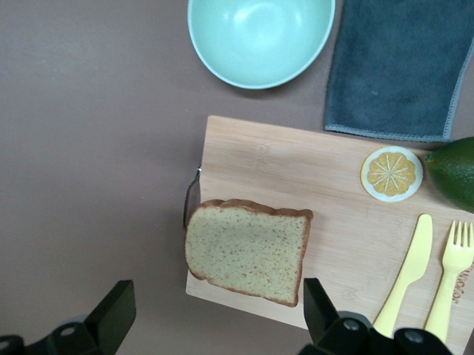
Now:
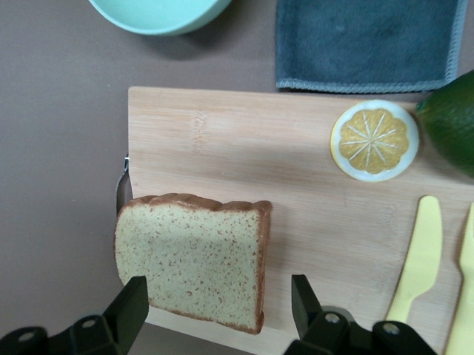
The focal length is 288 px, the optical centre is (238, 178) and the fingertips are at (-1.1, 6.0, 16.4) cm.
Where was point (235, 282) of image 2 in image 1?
[281, 268]
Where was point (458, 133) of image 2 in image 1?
[451, 179]
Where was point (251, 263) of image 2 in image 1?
[295, 254]
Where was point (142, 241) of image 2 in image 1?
[210, 234]
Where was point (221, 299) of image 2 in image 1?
[268, 280]
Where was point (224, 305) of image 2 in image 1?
[270, 285]
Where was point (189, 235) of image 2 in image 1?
[250, 232]
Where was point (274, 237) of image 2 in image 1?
[312, 236]
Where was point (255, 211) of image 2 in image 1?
[304, 217]
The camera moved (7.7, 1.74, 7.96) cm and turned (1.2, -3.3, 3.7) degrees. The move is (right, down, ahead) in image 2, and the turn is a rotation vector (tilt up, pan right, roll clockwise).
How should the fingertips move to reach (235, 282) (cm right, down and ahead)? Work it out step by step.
Same point in image 1: (281, 268)
Lens distortion: small
With the camera's turn undone = (281, 268) rotated by (-1.2, 3.3, -3.7) degrees = (305, 272)
Disparity in x = 305 − 235 = 70 px
Pixels from centre = 305 − 238 = 67 px
Depth = (focal length × move right − pixels from centre × move ahead) ÷ disparity = (288 × 7.7 − 67 × 7.96) ÷ 70 = (2217.6 − 533.32) ÷ 70 = 1684.28 ÷ 70 = 24.1 cm
Right of the camera = (x − centre x) × depth ÷ focal length = (235 − 238) × 24.1 ÷ 288 = -0.3 cm
Down from the camera = (y − centre y) × depth ÷ focal length = (282 − 178) × 24.1 ÷ 288 = 8.7 cm
Offset = (right, down, depth) − fingertips = (-0.3, 8.7, 24.1) − (-1.1, 6.0, 16.4) = (0.8, 2.7, 7.7) cm
Between the fingers? no
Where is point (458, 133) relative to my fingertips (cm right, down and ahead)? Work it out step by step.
Same point in image 1: (451, 179)
Lens distortion: small
With the camera's turn undone = (451, 179) rotated by (-1.2, 3.3, -3.7) degrees = (478, 170)
Disparity in y = 170 − 133 = 37 px
Pixels from centre = 170 − 178 = -8 px
Depth = (focal length × move down − pixels from centre × move ahead) ÷ disparity = (288 × 1.74 − (-8) × 7.96) ÷ 37 = (501.12 − (-63.68)) ÷ 37 = 564.8 ÷ 37 = 15.3 cm
Right of the camera = (x − centre x) × depth ÷ focal length = (458 − 238) × 15.3 ÷ 288 = 11.7 cm
Down from the camera = (y − centre y) × depth ÷ focal length = (133 − 178) × 15.3 ÷ 288 = -2.4 cm
Offset = (right, down, depth) − fingertips = (11.7, -2.4, 15.3) − (-1.1, 6.0, 16.4) = (12.8, -8.4, -1.1) cm
Between the fingers? no
